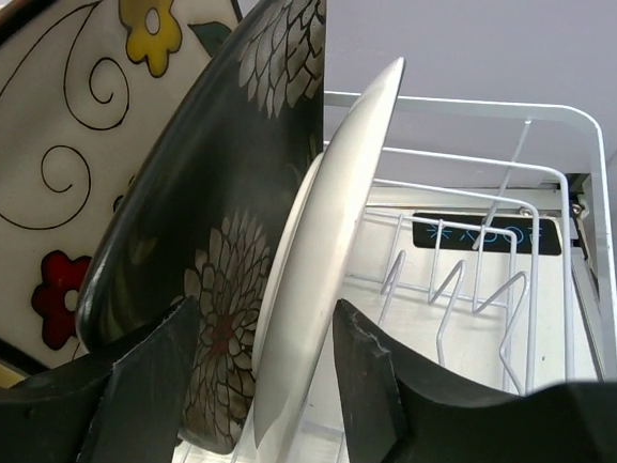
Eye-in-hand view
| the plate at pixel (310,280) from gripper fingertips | 3 centimeters. |
